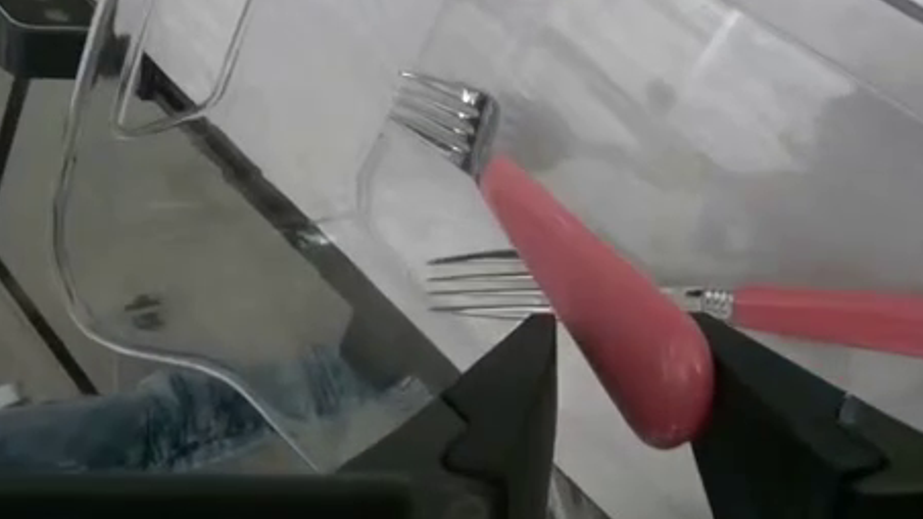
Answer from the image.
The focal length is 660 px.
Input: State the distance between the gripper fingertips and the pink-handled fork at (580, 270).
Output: 0.5 in
